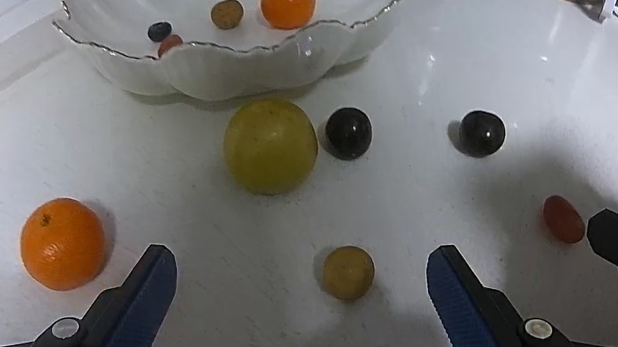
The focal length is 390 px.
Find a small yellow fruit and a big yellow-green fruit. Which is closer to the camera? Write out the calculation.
Small yellow fruit: at (348, 272), depth ≈ 15.4 cm
Big yellow-green fruit: at (269, 145), depth ≈ 18.4 cm
Comparison: 15.4 < 18.4
Closer: small yellow fruit
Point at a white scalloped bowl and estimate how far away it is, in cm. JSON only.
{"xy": [192, 76], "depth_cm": 19.8}
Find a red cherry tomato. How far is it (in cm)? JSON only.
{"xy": [562, 218], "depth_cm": 17.0}
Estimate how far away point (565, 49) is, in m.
0.313
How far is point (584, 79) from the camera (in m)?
0.278
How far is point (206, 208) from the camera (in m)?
0.201
